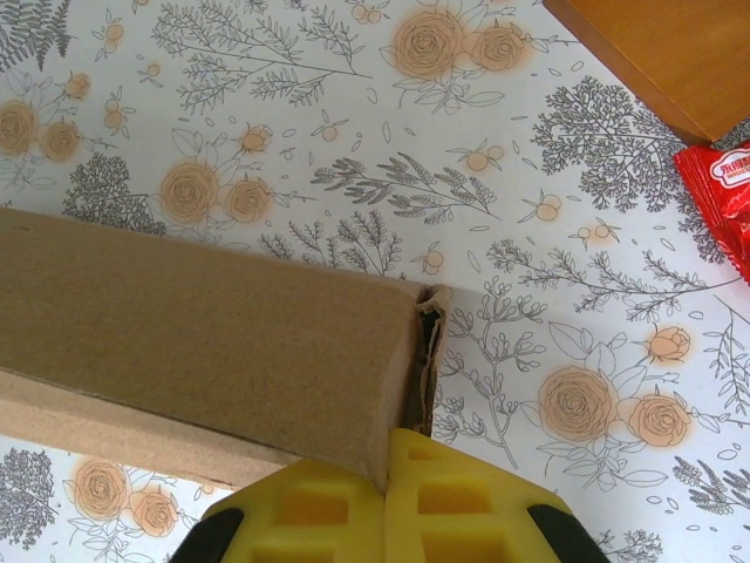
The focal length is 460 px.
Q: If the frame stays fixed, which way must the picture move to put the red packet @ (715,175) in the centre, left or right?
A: left
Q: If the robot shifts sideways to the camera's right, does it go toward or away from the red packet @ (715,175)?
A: toward
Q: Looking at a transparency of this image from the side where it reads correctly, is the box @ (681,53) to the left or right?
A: right
